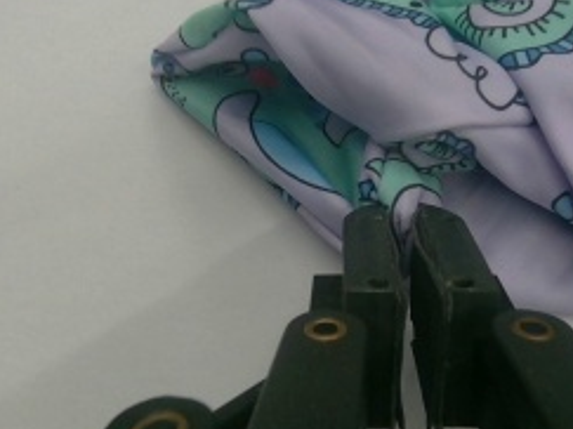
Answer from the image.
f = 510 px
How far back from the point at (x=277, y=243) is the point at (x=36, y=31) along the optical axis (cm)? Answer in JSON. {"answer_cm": 3.8}
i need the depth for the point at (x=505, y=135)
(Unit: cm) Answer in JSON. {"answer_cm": 8.6}
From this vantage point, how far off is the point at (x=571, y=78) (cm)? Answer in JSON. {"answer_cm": 8.3}
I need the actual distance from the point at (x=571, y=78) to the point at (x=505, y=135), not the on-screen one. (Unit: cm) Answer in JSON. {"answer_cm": 1.5}
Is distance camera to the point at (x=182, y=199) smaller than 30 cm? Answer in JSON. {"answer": true}
